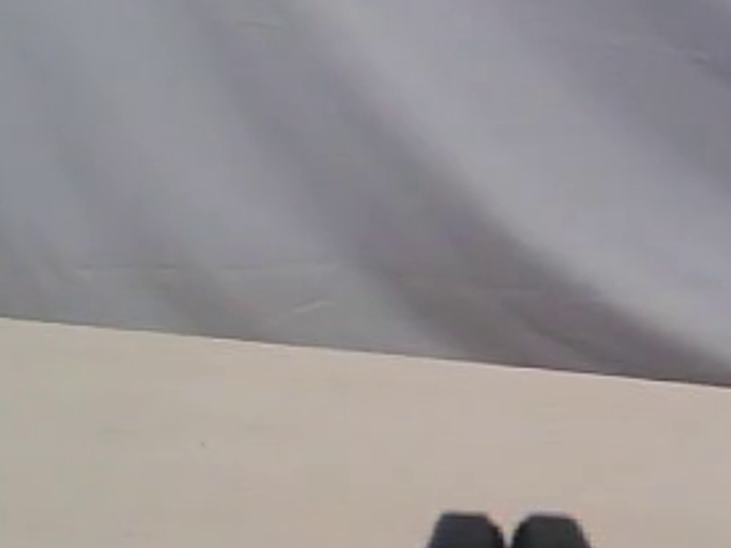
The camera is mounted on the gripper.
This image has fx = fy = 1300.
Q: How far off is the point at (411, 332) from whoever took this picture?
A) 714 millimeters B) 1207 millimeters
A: B
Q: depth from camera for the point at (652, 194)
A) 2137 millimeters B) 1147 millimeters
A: B
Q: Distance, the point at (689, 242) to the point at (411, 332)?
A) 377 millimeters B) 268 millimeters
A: B
